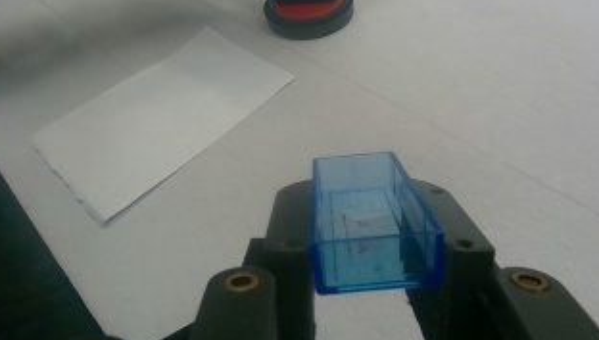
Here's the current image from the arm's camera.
Input: Camera-to-point (0, 102) range, in inches?
Output: 12.8
Input: Depth to point (20, 87), please. (in inches)
Output: 13.1
Input: Depth to point (406, 133), please. (in inches)
Output: 9.5
